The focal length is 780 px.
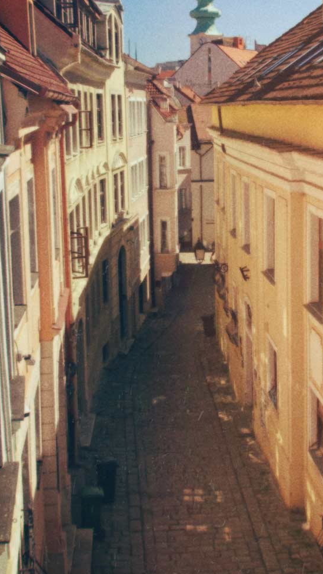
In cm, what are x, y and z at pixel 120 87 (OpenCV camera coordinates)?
(-142, -699, 2705)

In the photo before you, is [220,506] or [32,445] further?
[220,506]

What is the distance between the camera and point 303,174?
12256 millimetres

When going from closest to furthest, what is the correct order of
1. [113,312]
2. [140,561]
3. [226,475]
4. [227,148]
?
[140,561] → [226,475] → [227,148] → [113,312]

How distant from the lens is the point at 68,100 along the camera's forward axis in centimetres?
1155

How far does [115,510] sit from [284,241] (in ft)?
21.0

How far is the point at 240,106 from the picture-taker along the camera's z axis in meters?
18.3

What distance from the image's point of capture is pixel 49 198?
41.9 ft

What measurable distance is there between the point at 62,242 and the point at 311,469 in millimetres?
6190

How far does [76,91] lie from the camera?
19571 millimetres

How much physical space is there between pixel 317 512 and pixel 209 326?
15.5 m

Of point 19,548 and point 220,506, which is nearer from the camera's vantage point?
point 19,548

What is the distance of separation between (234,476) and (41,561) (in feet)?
19.3

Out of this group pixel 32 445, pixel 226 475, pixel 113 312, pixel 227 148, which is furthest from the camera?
pixel 113 312

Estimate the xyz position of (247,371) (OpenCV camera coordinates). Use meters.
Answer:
(2.16, 2.09, 19.46)

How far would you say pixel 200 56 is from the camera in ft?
206

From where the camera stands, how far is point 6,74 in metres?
8.34

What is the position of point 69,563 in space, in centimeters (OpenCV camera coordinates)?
(-151, 459, 1333)

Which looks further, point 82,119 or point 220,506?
point 82,119

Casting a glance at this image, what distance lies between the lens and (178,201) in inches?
2087

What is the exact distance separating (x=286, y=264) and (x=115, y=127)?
1460 cm

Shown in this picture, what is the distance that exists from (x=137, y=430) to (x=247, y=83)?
9.15 meters

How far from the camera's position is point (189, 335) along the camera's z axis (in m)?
29.7
